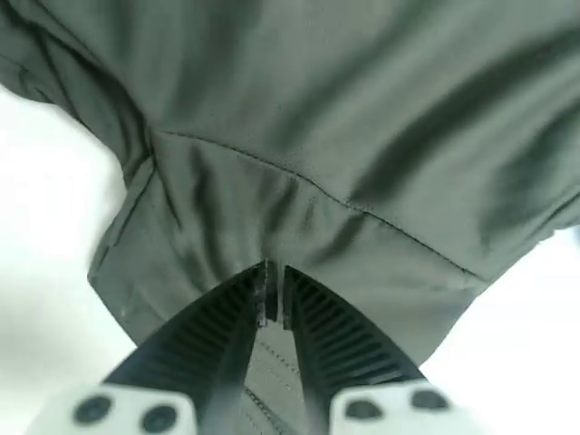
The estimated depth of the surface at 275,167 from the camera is 147 mm.
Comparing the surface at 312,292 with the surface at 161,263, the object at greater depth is the surface at 161,263.
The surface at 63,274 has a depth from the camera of 151 mm.
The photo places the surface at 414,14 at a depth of 139 mm.
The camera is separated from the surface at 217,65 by 138 mm.
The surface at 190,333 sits 97 mm from the camera.
